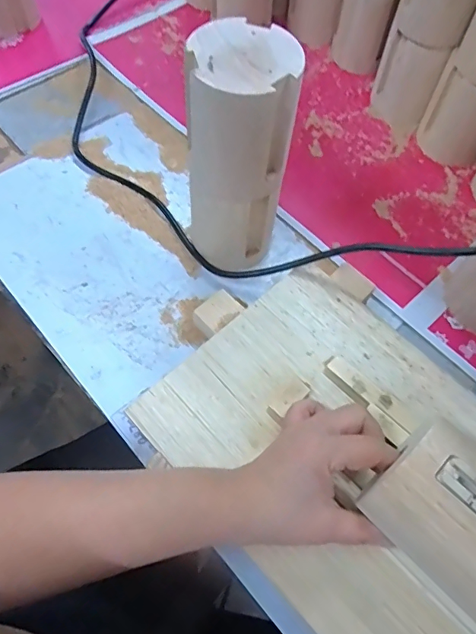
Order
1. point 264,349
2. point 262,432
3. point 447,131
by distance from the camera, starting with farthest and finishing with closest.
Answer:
1. point 447,131
2. point 264,349
3. point 262,432

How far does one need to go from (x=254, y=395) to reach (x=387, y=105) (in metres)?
0.414

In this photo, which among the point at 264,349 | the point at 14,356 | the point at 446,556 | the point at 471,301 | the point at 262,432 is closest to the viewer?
the point at 446,556

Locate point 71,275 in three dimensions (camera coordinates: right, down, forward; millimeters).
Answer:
(-159, -39, 450)

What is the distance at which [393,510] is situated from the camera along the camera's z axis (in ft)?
0.881

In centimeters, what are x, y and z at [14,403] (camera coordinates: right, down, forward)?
(-52.5, 20.3, 111.1)

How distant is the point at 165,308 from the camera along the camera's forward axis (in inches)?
17.37

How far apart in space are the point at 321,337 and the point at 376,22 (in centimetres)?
40.8

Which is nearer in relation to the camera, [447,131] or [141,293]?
[141,293]

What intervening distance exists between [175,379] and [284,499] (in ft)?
0.441

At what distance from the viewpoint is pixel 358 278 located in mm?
437

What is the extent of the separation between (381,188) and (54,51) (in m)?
0.448

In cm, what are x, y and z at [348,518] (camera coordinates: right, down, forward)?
(6.8, 12.3, 29.0)

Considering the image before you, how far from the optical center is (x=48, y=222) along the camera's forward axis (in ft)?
1.573

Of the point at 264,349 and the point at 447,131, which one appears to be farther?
the point at 447,131

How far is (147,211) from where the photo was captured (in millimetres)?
495

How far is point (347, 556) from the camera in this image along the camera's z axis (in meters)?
0.312

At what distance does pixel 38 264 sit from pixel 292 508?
12.89 inches

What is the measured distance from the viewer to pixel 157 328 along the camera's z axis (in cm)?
43.2

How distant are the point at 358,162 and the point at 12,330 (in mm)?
942

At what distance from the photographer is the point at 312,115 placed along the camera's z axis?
22.82 inches

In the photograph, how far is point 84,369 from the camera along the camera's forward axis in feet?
1.350

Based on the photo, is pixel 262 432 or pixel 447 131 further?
pixel 447 131
